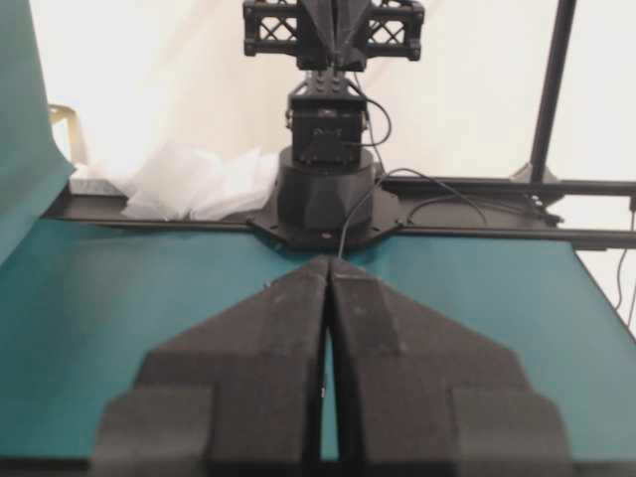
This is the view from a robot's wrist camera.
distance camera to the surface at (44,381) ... 532 millimeters.
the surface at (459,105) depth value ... 1154 millimeters.
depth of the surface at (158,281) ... 663 millimeters.
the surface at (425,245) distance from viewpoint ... 730 millimeters.
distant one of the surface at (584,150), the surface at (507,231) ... The surface at (584,150).
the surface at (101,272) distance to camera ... 677 millimeters.
